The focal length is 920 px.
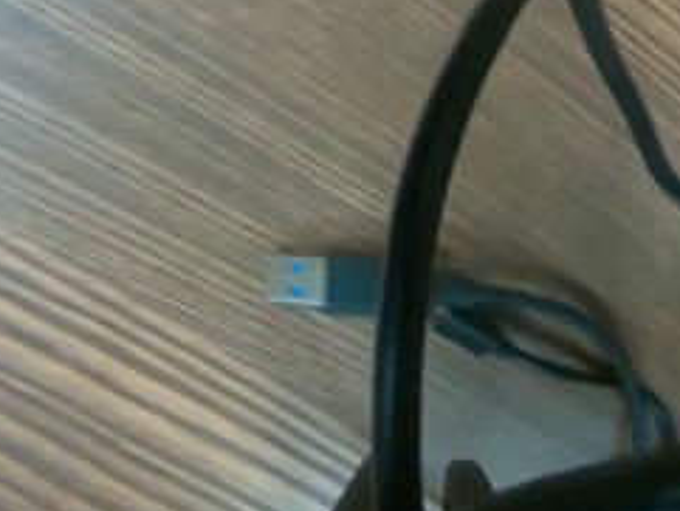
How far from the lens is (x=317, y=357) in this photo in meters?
0.236

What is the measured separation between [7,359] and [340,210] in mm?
85

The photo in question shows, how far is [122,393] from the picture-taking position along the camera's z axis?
9.17 inches

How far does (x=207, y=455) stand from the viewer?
0.243 m

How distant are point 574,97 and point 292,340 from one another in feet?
0.302

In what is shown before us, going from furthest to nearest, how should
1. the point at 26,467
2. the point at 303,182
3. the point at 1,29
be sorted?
the point at 26,467, the point at 303,182, the point at 1,29

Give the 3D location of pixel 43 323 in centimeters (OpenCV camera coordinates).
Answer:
(-6.8, 1.5, 22.3)

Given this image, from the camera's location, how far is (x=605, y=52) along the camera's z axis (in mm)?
214

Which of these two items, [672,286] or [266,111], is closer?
[266,111]

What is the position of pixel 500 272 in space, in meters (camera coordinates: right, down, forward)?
(0.042, 0.004, 0.233)

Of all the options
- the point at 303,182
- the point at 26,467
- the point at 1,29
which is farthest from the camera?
the point at 26,467

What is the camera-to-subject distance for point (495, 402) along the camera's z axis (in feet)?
0.817

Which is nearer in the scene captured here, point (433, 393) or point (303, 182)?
point (303, 182)

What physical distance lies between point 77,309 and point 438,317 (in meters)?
0.087

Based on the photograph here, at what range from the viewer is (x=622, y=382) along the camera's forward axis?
0.828 ft

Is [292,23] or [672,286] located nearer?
[292,23]

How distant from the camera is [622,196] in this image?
0.753ft

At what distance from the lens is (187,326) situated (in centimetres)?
22.8

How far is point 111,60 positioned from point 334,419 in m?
0.106

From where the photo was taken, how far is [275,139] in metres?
0.212

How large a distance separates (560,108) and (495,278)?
0.046m

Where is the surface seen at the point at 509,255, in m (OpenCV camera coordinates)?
(0.043, 0.000, 0.232)

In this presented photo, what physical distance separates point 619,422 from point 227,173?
0.132 m
